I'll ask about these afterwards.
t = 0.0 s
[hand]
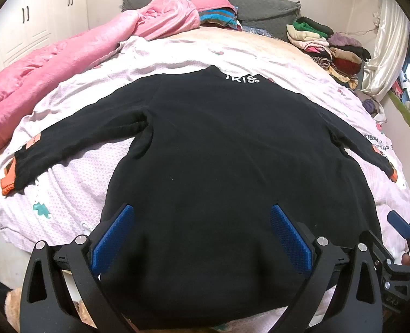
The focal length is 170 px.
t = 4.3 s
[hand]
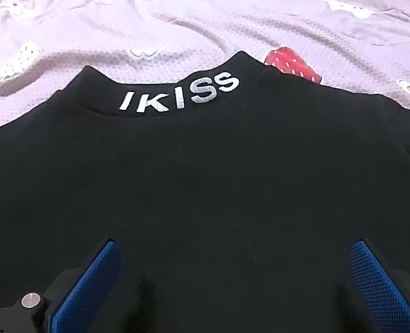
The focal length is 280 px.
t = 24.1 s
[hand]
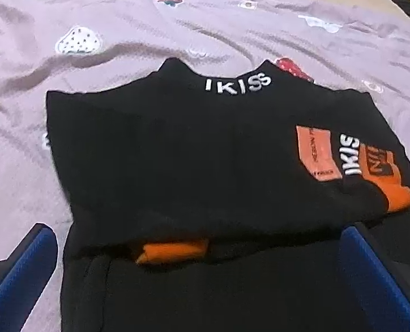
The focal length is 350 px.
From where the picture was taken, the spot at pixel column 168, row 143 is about 31 cm away.
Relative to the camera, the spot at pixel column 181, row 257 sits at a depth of 24 cm.
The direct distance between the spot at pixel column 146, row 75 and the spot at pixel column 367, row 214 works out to 26 cm.
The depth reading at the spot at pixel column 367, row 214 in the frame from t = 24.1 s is 29 cm.
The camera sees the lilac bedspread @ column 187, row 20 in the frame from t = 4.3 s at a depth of 30 cm.
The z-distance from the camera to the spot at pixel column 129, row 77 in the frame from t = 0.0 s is 31 cm.
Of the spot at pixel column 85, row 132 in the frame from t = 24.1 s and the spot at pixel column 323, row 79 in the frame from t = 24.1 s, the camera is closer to the spot at pixel column 85, row 132 in the frame from t = 24.1 s.
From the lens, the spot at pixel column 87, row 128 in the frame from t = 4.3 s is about 18 cm away.
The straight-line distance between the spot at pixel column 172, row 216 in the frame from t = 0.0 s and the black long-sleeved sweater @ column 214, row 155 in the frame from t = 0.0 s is 9 cm.
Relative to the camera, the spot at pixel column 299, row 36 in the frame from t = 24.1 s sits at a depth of 55 cm.
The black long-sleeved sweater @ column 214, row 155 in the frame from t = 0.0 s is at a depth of 21 cm.
